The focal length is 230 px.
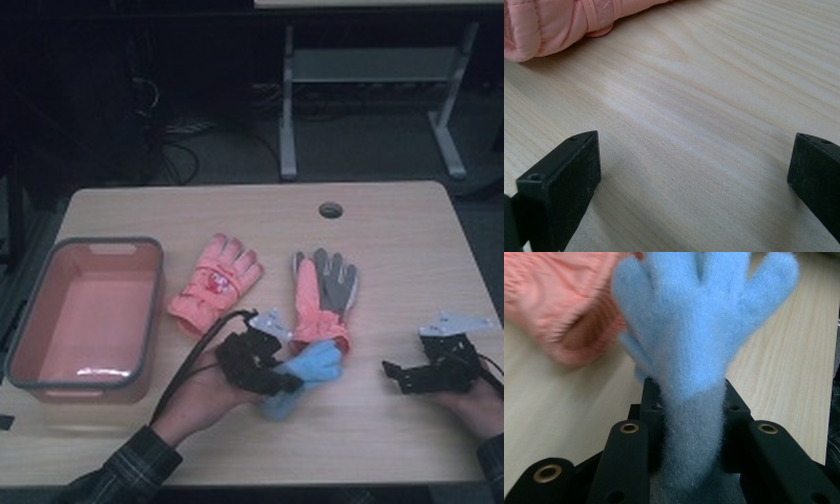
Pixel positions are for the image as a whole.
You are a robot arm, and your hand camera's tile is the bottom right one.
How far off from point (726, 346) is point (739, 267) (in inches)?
1.32

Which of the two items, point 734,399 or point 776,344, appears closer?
point 734,399

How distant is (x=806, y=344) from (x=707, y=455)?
0.592ft

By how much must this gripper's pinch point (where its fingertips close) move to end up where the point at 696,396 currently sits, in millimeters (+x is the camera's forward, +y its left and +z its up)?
(-33, -3, 1)

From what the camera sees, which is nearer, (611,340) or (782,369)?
(611,340)

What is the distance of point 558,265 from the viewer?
121mm

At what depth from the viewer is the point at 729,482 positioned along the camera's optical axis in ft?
0.264

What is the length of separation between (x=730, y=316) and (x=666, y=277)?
1.17 inches

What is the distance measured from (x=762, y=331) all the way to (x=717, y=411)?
0.145m

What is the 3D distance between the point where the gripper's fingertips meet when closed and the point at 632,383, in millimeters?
54

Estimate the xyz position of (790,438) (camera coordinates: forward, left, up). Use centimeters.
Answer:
(6.9, -3.5, -1.8)

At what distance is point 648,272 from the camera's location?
93 millimetres

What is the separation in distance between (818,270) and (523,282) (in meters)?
0.283

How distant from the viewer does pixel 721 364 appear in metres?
0.087

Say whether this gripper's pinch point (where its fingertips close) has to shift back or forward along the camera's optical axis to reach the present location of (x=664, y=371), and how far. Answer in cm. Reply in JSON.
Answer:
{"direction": "back", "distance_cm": 2.7}

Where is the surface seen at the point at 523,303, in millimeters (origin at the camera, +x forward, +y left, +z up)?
(116, 78, 39)

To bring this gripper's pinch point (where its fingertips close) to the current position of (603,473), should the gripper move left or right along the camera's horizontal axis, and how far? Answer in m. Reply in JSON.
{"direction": "left", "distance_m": 0.022}

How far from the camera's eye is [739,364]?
0.183 metres

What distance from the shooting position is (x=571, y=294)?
11.4cm

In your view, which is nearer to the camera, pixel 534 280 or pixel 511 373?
pixel 534 280

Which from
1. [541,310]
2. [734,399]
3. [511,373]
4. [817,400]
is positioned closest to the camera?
[734,399]

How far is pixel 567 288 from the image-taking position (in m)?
0.115

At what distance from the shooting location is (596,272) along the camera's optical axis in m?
0.119

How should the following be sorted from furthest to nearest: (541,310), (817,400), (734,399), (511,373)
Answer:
(817,400), (511,373), (541,310), (734,399)

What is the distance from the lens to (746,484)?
7.3 cm

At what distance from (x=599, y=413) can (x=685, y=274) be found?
97mm

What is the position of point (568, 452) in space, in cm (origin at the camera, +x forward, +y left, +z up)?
(13.1, 6.1, -4.4)
